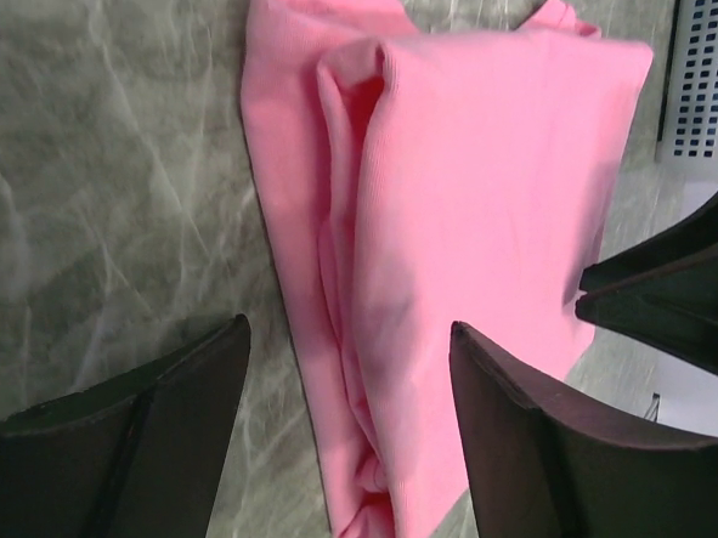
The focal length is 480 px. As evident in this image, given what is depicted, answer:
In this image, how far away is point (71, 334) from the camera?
0.12 meters

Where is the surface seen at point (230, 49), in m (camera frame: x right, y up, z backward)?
(-0.037, 0.062, -0.135)

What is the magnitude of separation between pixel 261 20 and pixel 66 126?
56 millimetres

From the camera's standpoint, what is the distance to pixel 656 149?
49.6cm

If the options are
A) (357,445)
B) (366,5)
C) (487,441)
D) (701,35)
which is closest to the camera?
(487,441)

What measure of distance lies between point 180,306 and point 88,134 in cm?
5.1

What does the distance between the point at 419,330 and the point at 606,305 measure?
0.14 meters

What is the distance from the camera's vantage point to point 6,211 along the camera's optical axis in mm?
104

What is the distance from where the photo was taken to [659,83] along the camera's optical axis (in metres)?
0.46

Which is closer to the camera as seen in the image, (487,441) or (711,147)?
(487,441)

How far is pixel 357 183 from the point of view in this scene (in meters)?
0.14

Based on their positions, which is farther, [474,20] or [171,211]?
[474,20]

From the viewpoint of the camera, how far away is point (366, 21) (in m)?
0.16

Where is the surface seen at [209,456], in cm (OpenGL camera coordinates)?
(-3.7, -4.7, -11.8)

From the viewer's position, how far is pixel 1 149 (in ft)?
0.33

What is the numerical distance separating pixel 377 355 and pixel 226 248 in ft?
0.19

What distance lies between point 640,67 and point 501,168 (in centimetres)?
14.1

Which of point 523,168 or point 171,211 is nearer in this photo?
point 171,211

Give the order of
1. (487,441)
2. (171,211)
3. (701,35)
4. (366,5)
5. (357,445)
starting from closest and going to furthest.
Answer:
(487,441)
(171,211)
(366,5)
(357,445)
(701,35)

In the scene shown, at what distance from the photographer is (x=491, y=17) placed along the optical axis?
0.23 m

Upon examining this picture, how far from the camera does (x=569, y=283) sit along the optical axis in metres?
0.28

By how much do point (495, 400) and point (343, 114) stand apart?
3.33 inches

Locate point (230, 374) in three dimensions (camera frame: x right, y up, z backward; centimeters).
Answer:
(-3.7, -3.0, -13.6)
